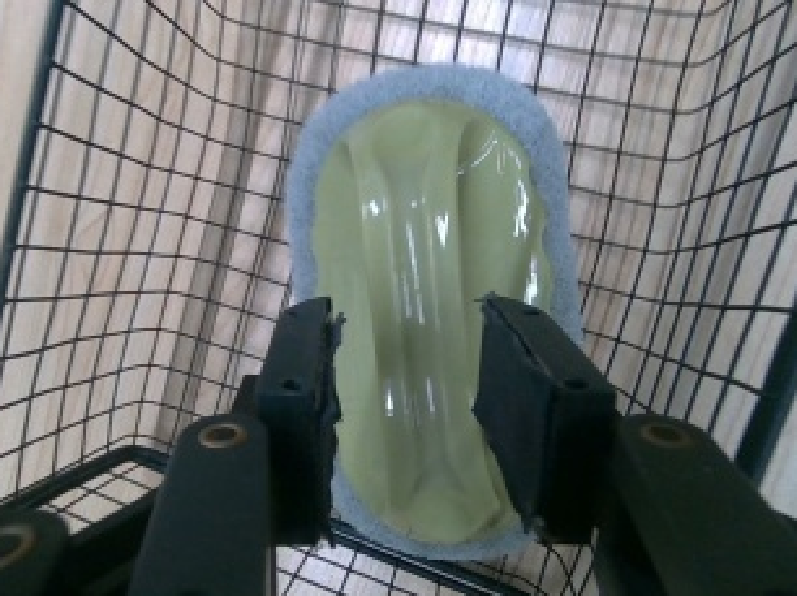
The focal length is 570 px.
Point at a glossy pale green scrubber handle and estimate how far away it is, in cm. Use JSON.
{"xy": [431, 212], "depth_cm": 13.0}
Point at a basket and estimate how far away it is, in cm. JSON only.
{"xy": [704, 97], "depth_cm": 15.6}
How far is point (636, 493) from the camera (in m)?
0.06
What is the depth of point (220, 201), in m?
0.19
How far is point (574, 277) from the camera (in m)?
0.15
